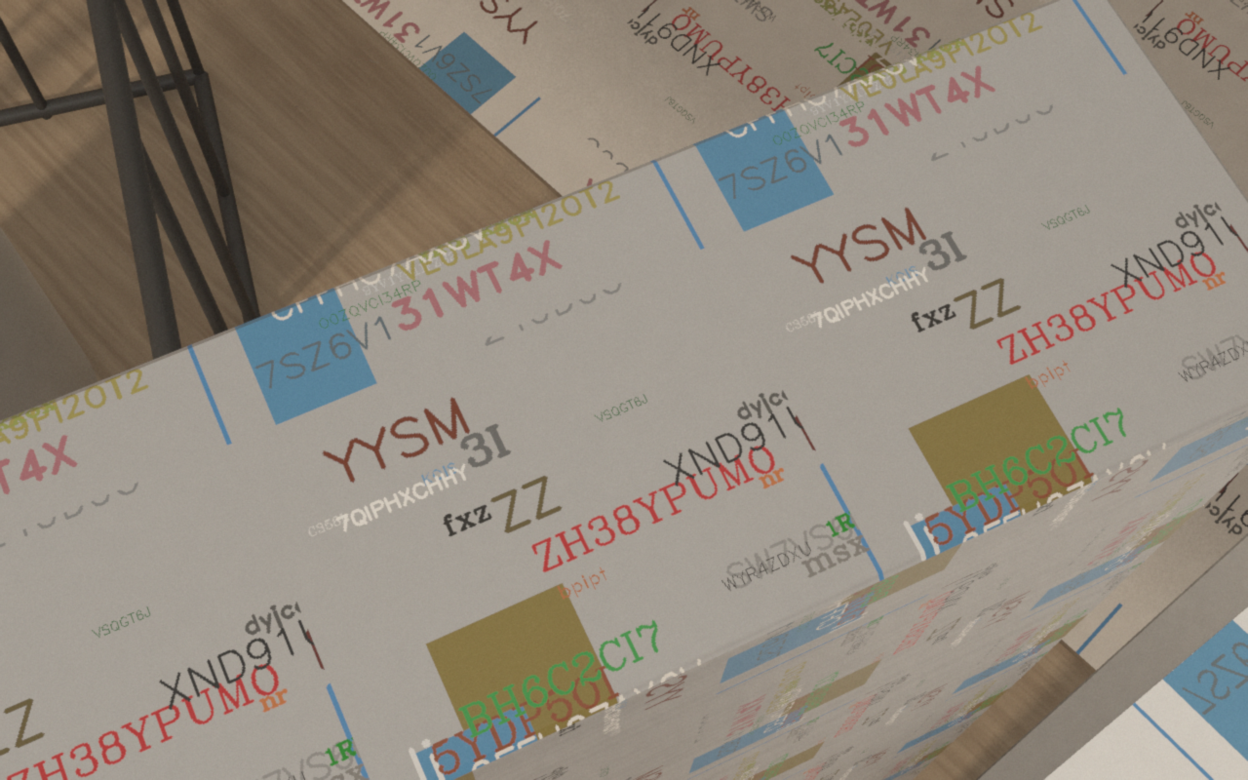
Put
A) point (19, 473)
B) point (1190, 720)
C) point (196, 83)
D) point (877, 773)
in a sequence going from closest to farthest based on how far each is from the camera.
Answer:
1. point (19, 473)
2. point (1190, 720)
3. point (877, 773)
4. point (196, 83)

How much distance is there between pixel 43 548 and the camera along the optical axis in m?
0.18

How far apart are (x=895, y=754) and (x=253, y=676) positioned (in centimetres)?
21.6

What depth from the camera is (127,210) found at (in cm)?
30.3

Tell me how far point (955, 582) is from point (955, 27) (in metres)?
1.35

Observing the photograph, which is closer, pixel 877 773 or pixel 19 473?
pixel 19 473

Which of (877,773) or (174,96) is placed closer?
(877,773)

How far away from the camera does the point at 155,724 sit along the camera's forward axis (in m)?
0.17

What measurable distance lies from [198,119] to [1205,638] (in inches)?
11.97

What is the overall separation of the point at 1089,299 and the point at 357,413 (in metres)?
0.08

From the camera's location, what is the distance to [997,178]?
197mm

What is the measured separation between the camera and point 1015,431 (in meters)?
0.18

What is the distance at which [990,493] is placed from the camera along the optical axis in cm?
18.1

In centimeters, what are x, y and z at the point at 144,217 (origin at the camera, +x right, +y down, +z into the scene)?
(-8.7, -3.1, 30.1)

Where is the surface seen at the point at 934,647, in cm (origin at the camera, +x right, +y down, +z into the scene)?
(4.5, 3.7, 24.1)

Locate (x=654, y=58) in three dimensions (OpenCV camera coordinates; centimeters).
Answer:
(2.7, -29.1, 146.5)

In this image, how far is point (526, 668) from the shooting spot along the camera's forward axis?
17.3 cm

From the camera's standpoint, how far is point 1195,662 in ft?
1.03

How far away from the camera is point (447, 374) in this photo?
185 mm

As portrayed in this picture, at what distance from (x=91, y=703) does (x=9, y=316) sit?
0.854 ft

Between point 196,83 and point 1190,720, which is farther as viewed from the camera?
point 196,83

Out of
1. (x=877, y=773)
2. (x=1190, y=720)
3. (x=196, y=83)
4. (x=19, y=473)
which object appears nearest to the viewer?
(x=19, y=473)

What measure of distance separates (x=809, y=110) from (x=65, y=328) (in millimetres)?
321
